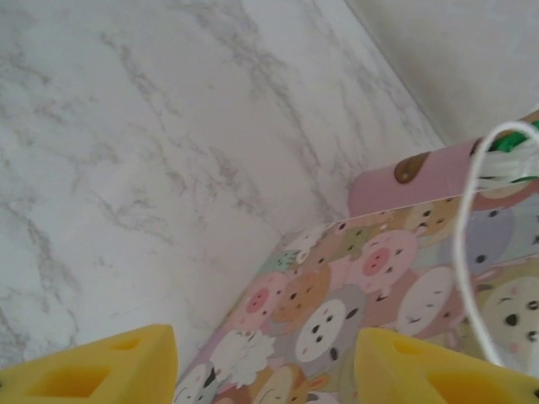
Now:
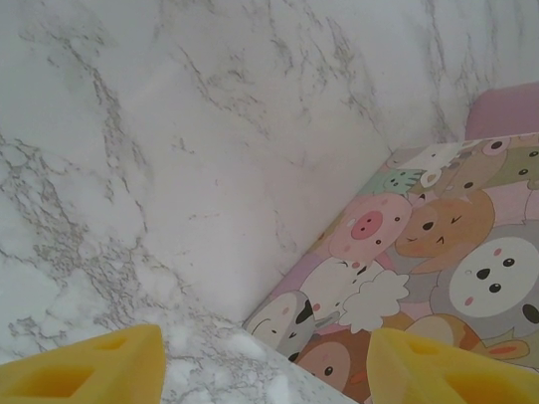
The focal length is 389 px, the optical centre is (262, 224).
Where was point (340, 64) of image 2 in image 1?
[226, 178]
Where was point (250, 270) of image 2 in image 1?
hidden
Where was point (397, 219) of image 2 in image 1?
[278, 292]
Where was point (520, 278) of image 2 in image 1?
[333, 329]
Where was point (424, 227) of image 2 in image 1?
[291, 297]
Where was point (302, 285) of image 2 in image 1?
[211, 355]
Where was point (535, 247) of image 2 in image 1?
[344, 305]
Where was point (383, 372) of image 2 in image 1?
on the gripper
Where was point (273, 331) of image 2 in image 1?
[188, 397]
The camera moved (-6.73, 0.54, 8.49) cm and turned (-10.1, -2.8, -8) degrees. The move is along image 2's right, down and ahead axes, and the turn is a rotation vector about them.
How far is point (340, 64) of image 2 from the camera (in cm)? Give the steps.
Match in image 1: (226, 178)
Lens distortion: small
With the camera's turn undone = (226, 178) rotated by (10.1, 2.8, 8) degrees = (256, 103)
Disparity in x = 256 - 340 = -84 px
Pixels from centre = 256 - 262 = -6 px
Depth = (focal length * move right - pixels from centre * move ahead) / disparity = (389 * (-6.73) - (-6) * 8.49) / (-84) = (-2617.97 - (-50.94)) / (-84) = -2567.03 / (-84) = 30.6 cm
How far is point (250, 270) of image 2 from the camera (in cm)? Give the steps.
Match in image 1: hidden, so can't triangulate
Estimated depth ≈ 27.7 cm
